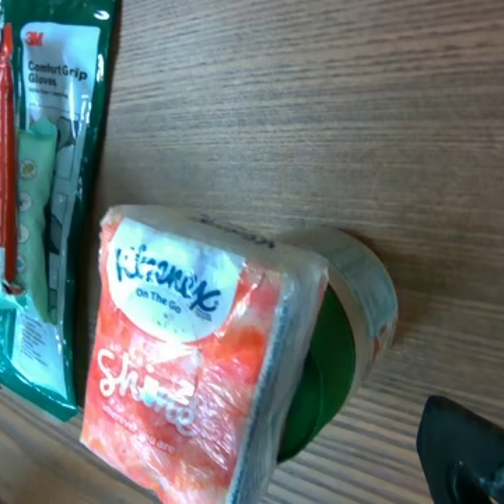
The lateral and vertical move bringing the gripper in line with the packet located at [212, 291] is 0.1 inches to the right and 0.9 inches up.
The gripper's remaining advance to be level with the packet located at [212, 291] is 0.6 inches.
